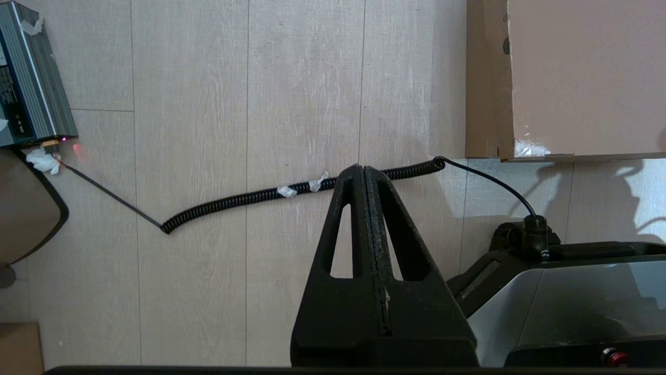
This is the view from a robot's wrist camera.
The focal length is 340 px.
The range from the camera to the shoebox at <582, 73> is 48 centimetres.
The range from the camera to the point at <656, 96> is 49 centimetres.
The range from the camera to the point at <438, 33> is 62 centimetres.
The range from the camera to the point at <190, 307> is 66 centimetres.
